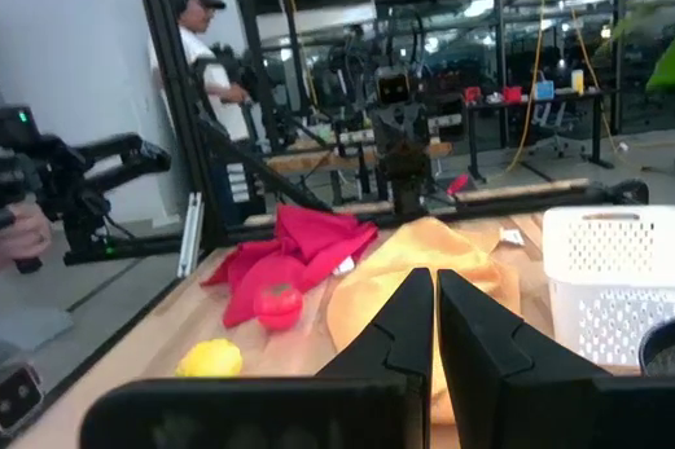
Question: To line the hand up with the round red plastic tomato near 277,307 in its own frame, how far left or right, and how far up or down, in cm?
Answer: Aligning the claw with the round red plastic tomato near 277,307 in the end effector's frame takes 14.8 centimetres left and 20.3 centimetres down.

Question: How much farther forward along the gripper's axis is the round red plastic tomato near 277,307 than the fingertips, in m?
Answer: The round red plastic tomato near 277,307 lies ahead of the gripper tips, along the gripper axis, by 0.302 metres.

